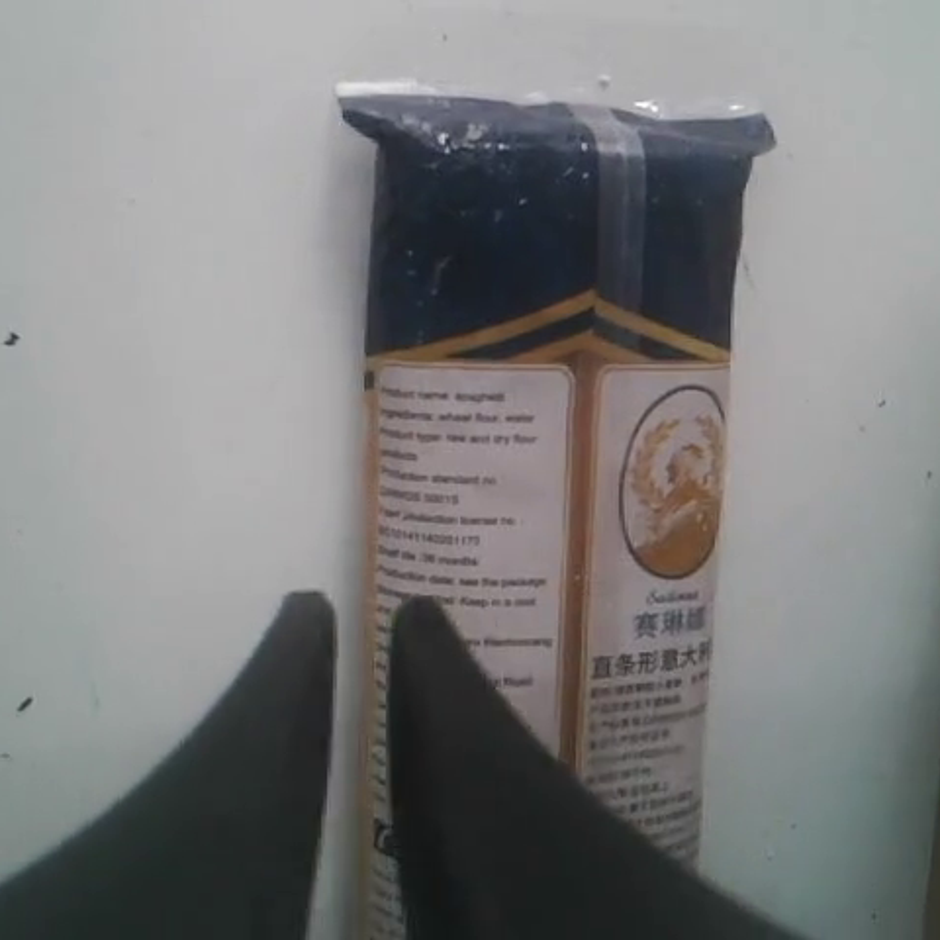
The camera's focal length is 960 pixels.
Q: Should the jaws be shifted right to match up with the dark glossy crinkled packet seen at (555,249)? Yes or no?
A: yes
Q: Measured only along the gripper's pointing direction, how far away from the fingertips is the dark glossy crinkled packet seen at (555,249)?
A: 0.096 m
